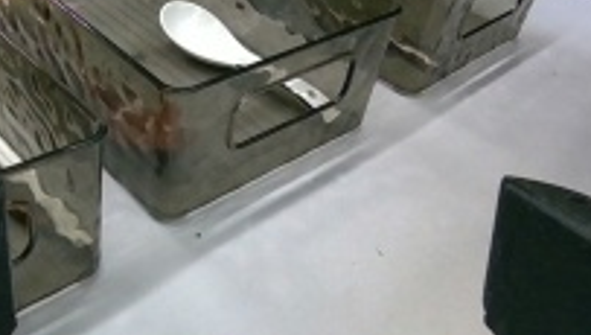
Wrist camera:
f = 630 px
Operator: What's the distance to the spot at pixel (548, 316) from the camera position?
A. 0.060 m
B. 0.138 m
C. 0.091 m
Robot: C.
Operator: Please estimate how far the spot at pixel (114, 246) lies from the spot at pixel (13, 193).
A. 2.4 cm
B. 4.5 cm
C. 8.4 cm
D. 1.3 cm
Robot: C.
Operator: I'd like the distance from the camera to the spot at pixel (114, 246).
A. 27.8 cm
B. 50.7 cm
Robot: A.
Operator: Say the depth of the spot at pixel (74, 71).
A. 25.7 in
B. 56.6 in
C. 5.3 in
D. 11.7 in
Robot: D.
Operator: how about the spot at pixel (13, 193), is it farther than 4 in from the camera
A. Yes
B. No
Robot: A.
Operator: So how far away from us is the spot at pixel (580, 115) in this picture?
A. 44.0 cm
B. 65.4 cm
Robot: A.
